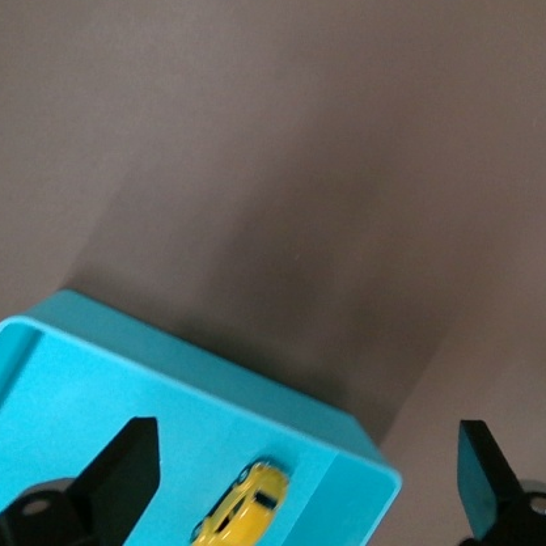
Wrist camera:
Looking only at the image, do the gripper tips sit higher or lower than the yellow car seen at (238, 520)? Higher.
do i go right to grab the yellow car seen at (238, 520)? No.
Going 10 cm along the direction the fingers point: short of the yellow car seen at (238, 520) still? Yes.
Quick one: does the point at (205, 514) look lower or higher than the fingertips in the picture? Lower.
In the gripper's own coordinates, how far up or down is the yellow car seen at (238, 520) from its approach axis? 21.7 cm down.
